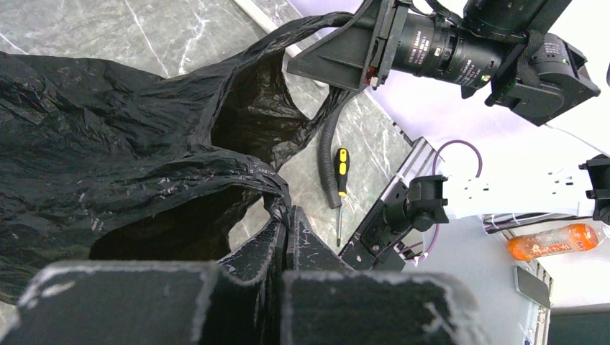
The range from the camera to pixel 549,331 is 0.84 meters.
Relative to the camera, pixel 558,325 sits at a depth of 1.04 meters.
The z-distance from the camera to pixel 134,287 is 0.03 meters.
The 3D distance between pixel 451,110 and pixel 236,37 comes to 0.53 meters.
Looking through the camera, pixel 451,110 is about 0.75 meters away.
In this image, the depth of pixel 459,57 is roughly 0.29 meters.
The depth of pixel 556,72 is 0.28 meters.
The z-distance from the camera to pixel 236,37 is 0.64 meters.
